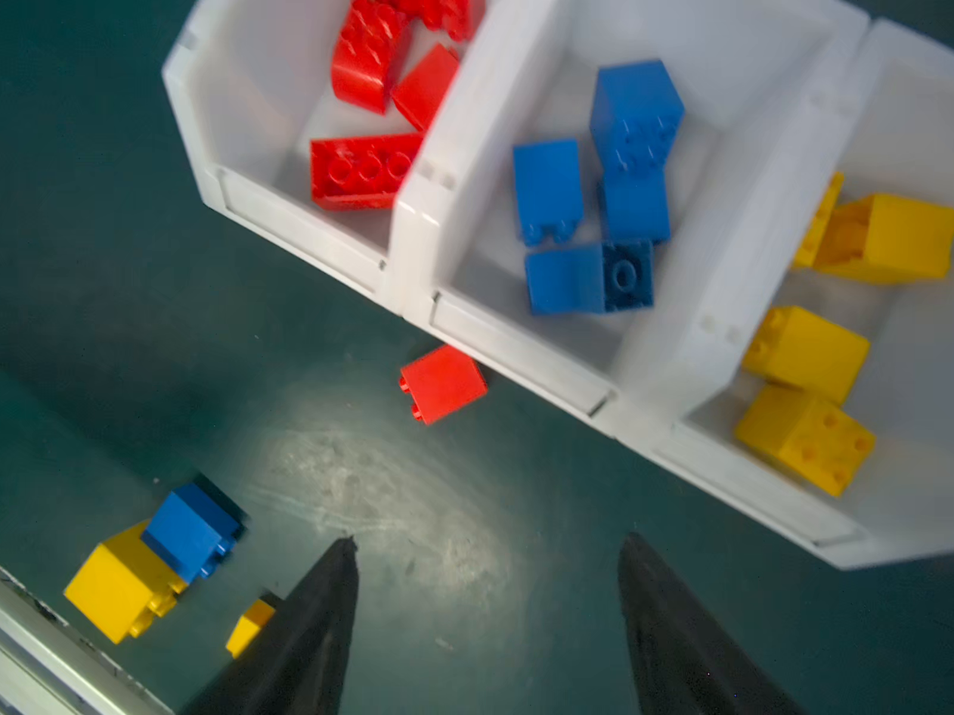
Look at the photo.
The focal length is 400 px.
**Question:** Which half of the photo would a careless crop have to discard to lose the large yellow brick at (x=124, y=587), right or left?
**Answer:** left

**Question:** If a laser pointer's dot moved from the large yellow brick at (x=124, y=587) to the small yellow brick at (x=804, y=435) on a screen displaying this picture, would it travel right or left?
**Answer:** right

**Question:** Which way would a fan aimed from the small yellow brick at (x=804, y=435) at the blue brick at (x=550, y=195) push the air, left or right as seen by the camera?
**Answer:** left

